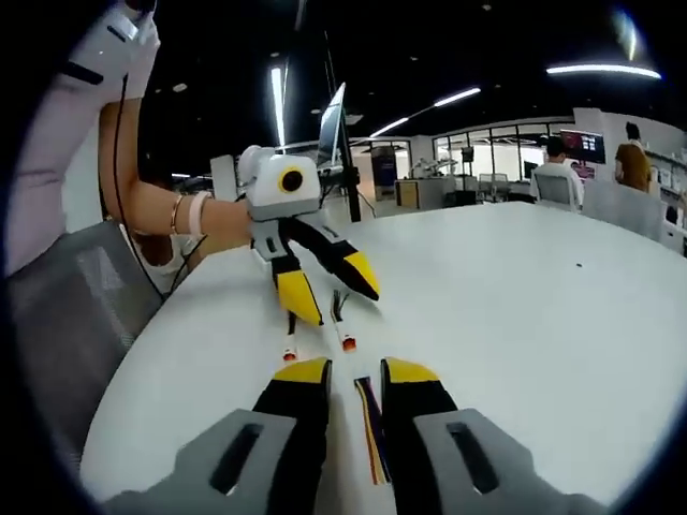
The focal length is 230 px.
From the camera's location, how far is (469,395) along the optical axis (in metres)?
0.105

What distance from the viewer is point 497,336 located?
14.6cm

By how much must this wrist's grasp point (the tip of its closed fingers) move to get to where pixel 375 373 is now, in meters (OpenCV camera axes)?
(0.005, 0.019, 0.010)

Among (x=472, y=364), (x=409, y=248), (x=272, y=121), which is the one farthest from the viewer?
(x=272, y=121)

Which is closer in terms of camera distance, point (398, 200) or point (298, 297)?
point (298, 297)

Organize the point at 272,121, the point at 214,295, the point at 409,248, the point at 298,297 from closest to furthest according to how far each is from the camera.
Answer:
the point at 298,297 < the point at 214,295 < the point at 409,248 < the point at 272,121

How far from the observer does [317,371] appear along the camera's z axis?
0.319 ft

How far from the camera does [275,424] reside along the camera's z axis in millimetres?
58

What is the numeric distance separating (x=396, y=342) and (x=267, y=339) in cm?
11.1

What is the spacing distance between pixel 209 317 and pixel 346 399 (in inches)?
7.75

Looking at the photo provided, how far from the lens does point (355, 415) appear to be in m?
0.108

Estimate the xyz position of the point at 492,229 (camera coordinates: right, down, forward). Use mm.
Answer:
(313, -74, 429)

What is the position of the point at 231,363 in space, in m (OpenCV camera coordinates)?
(-0.098, 0.083, 0.155)

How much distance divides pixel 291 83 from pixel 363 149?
3169mm

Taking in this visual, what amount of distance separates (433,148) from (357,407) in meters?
6.980

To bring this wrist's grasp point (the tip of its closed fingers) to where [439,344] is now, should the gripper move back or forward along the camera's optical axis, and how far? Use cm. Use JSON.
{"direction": "forward", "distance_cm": 2.5}

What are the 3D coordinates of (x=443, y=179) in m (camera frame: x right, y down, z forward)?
(2.163, -1.922, 4.716)

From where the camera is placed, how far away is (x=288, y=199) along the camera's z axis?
0.221 meters

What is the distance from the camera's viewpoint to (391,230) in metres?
0.498

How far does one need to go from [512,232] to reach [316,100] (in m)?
4.561

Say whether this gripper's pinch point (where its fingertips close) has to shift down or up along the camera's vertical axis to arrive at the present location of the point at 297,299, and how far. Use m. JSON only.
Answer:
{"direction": "up", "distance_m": 0.027}

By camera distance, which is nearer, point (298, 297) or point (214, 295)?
point (298, 297)

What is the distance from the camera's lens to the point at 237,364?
154 mm

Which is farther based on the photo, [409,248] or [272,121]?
[272,121]

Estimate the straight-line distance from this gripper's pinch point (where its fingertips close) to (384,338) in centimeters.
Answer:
4.7

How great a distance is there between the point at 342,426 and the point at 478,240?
1.241 ft

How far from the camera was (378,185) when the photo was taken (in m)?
5.691
